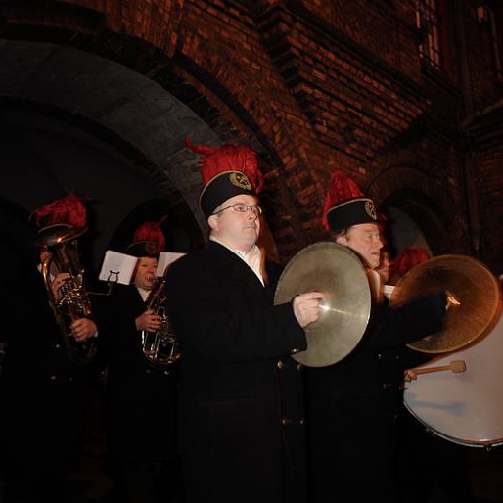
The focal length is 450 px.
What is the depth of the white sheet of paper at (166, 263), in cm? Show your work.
Edges: (156, 276), (181, 252)
Physical size ≈ 32.6 cm
Apparent size = √((181 − 156)² + (276 − 252)²) = 35 px
Distance from the camera = focal length × physical size / apparent size = 450 × 32.6 / 35 = 419.1 cm
